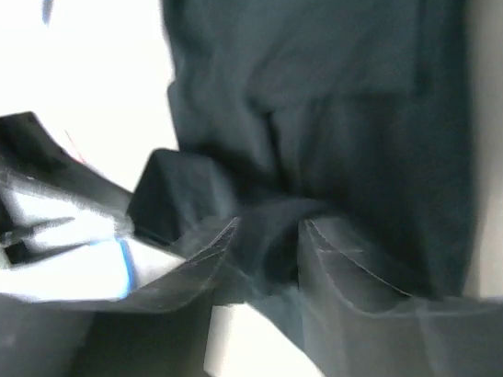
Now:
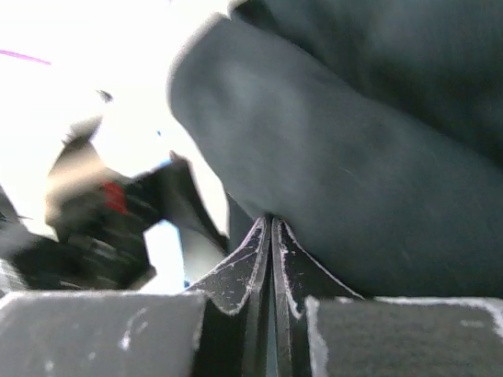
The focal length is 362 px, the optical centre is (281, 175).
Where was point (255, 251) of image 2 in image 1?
on the gripper
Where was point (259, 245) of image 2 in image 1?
on the gripper
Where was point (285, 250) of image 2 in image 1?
on the gripper
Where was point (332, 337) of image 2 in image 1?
on the gripper
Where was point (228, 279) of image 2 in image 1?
on the gripper
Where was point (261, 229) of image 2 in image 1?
on the gripper
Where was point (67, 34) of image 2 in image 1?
out of view
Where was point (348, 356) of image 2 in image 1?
on the gripper
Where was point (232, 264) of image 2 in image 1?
on the gripper
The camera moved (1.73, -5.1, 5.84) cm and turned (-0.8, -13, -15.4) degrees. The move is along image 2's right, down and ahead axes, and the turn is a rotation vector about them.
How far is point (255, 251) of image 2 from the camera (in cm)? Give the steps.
In image 1: it moves with the camera, so can't triangulate
Estimated depth ≈ 10.3 cm
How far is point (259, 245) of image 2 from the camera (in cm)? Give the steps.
In image 1: it moves with the camera, so can't triangulate
Estimated depth ≈ 10.9 cm
